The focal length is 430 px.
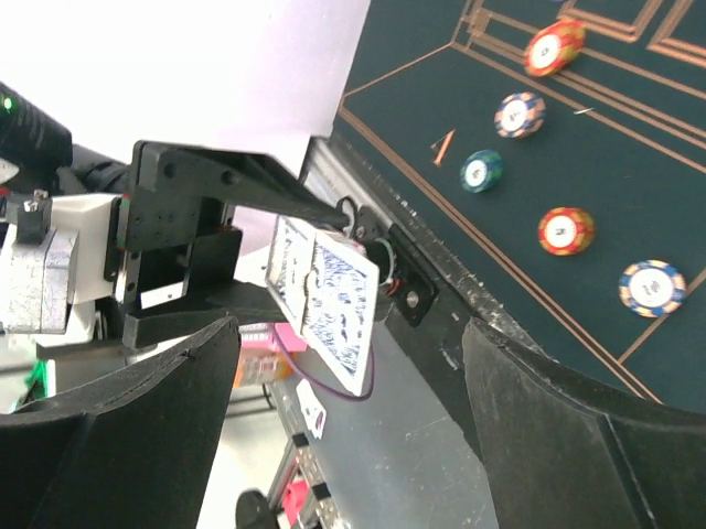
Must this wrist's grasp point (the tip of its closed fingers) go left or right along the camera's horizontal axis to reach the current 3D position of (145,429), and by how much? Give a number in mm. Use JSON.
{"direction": "left", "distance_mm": 38}

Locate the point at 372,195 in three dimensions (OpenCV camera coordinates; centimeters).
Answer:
(2.8, -10.9, 64.3)

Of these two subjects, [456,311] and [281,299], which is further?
[456,311]

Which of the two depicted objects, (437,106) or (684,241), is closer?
(684,241)

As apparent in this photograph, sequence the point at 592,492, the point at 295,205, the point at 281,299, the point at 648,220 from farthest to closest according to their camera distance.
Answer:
the point at 648,220 → the point at 281,299 → the point at 295,205 → the point at 592,492

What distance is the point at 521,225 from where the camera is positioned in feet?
1.388

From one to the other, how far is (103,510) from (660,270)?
353 mm

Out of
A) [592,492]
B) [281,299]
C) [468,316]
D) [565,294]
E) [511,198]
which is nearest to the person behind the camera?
[592,492]

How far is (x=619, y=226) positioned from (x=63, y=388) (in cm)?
95.3

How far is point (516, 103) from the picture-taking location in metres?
0.397

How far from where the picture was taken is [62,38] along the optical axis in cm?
53.3

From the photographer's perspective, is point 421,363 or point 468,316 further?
point 421,363

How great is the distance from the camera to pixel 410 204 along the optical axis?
56.5 centimetres

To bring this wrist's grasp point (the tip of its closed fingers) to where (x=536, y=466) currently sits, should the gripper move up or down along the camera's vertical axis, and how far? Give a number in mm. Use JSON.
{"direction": "down", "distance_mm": 21}

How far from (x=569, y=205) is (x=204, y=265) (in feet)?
1.012

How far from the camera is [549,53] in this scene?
371 millimetres

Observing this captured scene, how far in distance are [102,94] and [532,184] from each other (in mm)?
572

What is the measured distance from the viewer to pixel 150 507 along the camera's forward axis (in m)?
0.085

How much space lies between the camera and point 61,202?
0.212 metres

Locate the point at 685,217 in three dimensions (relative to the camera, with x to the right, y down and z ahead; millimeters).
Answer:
(237, -37, 305)

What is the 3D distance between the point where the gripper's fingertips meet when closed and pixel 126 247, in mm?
148

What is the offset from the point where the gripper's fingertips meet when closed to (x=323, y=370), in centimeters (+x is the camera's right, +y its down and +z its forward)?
(-5.3, 16.8, 64.6)

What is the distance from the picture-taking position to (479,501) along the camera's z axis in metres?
0.483

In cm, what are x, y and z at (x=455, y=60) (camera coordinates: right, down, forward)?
(11.5, -23.7, 48.7)

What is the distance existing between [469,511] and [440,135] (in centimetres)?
44.2

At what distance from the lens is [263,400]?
271.5cm

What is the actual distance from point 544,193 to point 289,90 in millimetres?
466
